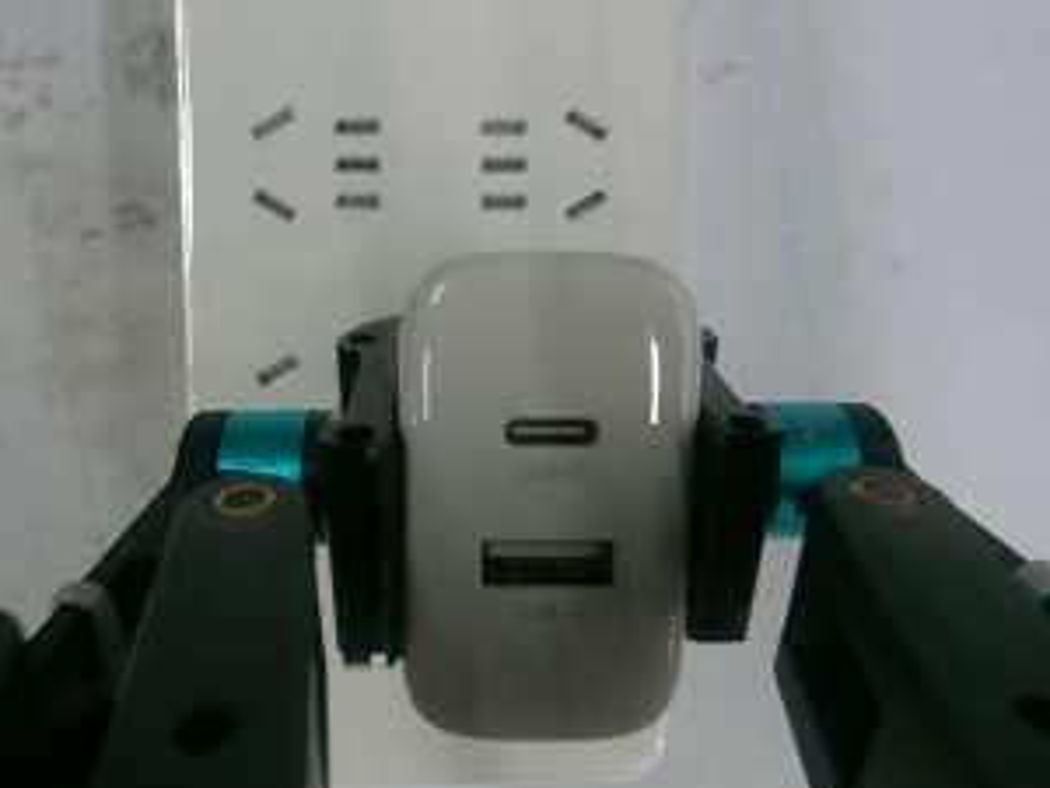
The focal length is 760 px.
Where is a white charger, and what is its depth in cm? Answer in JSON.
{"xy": [547, 394], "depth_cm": 9.1}
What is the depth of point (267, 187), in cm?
13.0
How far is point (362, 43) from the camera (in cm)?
12.8
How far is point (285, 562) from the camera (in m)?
0.068
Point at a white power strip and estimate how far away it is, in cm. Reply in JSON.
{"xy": [428, 131], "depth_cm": 12.9}
